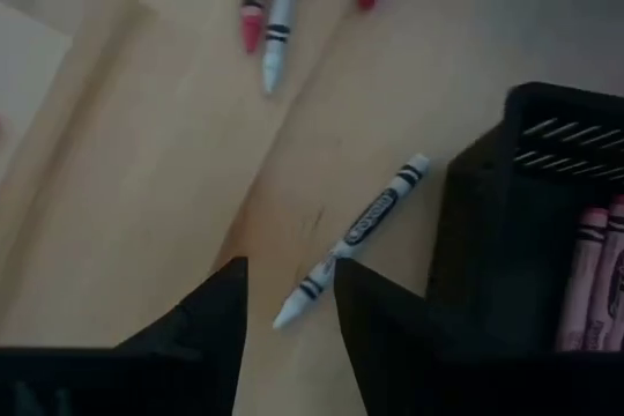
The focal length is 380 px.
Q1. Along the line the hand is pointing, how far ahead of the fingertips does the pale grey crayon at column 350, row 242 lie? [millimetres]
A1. Looks like 41 mm.

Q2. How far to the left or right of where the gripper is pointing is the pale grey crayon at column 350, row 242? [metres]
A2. Should be 0.026 m to the right.

